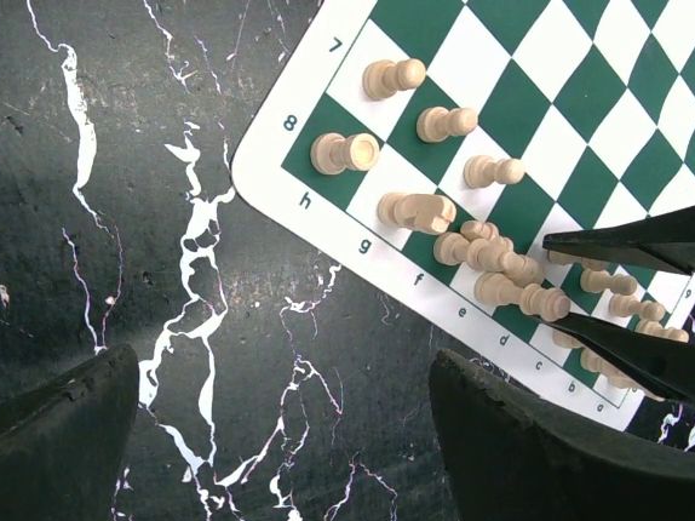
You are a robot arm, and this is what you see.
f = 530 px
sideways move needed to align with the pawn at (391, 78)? The lateral offset of the pawn at (391, 78) from the gripper fingertips is 1.7 inches right.
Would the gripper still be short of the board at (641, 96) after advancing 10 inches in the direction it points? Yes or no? No
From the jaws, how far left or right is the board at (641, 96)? Lining my fingers up with the board at (641, 96) takes a sideways move of 8.0 inches right.
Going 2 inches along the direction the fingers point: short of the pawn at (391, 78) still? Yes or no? Yes
